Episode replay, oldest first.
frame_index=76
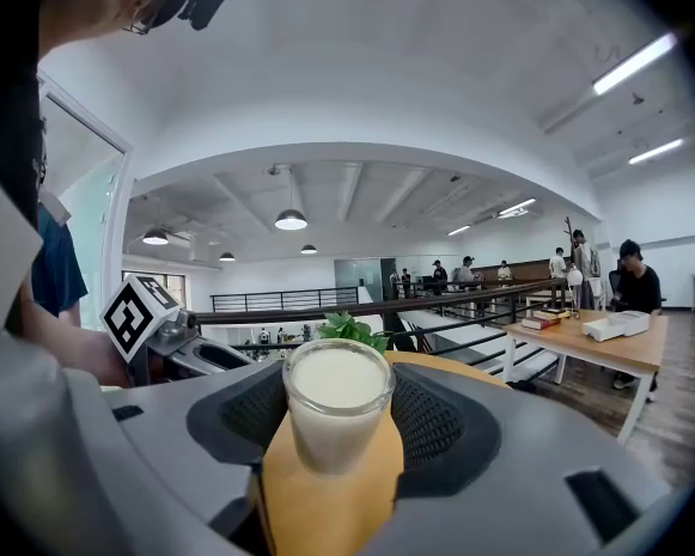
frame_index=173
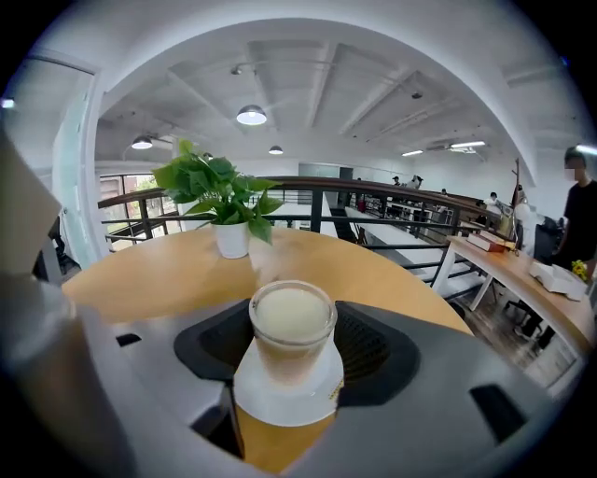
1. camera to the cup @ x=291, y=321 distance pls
8 cm.
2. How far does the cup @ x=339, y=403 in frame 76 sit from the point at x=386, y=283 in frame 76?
689 cm.
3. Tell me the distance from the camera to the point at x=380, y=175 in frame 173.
568 cm.
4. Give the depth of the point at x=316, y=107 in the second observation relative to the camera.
346 cm.
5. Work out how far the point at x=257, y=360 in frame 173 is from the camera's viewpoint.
13 cm.
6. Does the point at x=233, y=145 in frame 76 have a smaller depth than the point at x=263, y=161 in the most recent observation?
Yes.
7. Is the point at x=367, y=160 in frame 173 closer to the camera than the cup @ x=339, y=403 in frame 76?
No.
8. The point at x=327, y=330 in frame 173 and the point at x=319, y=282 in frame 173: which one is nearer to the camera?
The point at x=327, y=330 in frame 173.
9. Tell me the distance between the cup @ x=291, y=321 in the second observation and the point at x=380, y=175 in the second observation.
739 cm.
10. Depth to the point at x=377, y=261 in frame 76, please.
682 cm.
